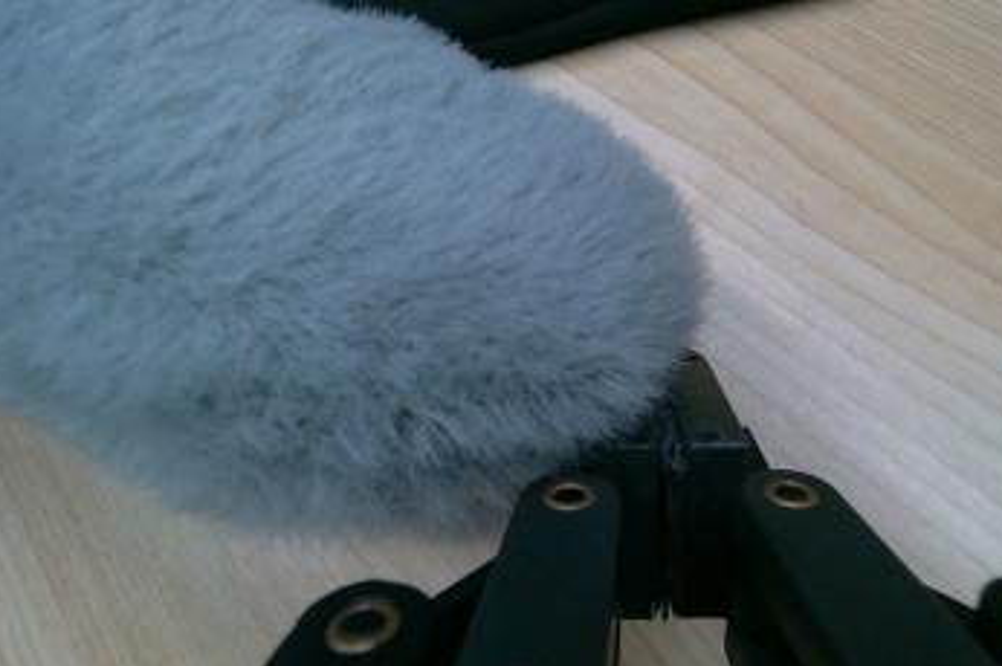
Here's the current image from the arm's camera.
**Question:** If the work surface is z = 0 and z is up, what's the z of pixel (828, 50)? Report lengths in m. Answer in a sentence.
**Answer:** Relative to the work surface, the height of pixel (828, 50) is 0.000 m.

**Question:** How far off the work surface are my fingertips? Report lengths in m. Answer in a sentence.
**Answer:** The tool tip's height over the work surface is 0.015 m.

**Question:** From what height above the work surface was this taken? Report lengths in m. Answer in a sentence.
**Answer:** The camera is 0.120 m above the work surface.

